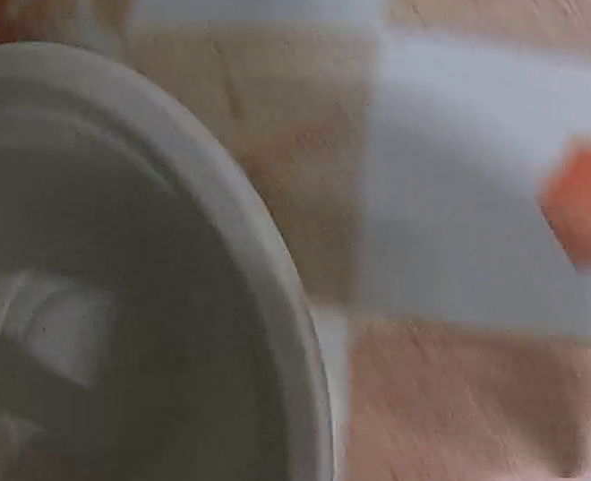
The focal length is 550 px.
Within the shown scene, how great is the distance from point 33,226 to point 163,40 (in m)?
0.06

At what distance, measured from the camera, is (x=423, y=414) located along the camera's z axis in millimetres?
128

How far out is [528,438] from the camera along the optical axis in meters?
0.12

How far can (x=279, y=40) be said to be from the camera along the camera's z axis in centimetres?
13.6

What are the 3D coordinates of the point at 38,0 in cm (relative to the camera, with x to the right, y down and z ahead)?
(-8.2, -7.8, 15.0)

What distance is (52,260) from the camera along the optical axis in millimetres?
139

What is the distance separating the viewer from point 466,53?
128mm

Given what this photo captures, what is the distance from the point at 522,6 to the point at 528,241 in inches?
2.44

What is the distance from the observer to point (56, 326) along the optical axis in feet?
0.46

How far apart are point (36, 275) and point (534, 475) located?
14.3 cm

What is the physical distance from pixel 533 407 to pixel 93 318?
114 millimetres

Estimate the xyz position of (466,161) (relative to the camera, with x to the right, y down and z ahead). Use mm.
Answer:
(40, -20, 128)

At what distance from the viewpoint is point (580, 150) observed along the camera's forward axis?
0.404 feet

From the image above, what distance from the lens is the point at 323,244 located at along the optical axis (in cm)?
13.3

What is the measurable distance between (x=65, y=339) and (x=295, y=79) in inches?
3.48

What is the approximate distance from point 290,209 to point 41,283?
71 mm

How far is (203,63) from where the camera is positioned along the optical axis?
139 millimetres

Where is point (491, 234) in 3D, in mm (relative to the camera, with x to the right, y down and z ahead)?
(46, -2, 126)
